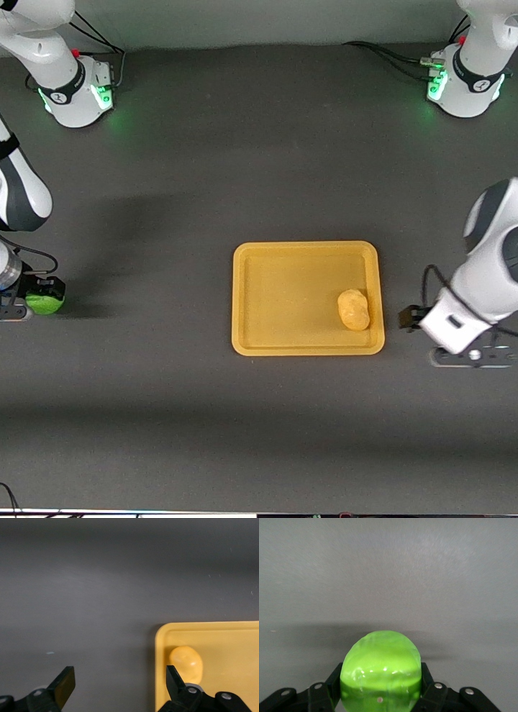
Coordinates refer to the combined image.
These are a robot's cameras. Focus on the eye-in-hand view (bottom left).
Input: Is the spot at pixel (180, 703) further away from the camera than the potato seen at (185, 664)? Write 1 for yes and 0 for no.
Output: 0
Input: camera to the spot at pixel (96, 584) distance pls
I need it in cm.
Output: 36.3 centimeters
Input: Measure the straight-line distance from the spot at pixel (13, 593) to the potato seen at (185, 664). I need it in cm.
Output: 42.8 centimeters
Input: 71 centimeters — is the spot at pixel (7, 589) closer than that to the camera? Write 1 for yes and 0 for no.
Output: 1
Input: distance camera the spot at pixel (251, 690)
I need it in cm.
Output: 38.0 centimeters
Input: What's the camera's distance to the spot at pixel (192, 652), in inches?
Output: 13.7 inches
